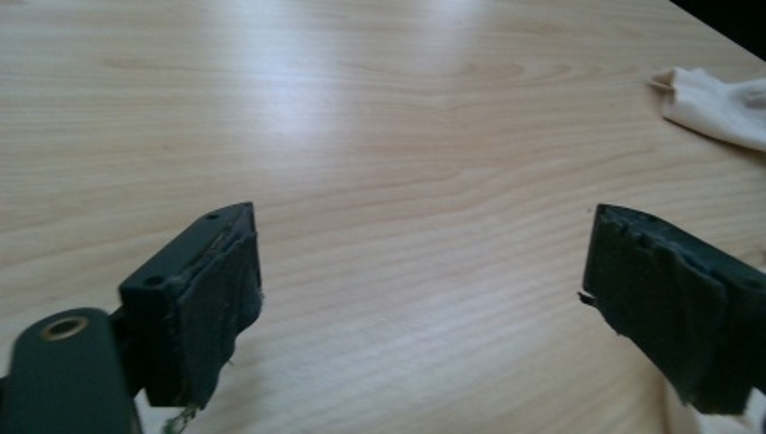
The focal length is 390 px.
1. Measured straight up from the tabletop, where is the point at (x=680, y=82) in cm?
2.0
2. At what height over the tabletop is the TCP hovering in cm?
3.7
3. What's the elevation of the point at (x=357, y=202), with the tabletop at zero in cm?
0.0
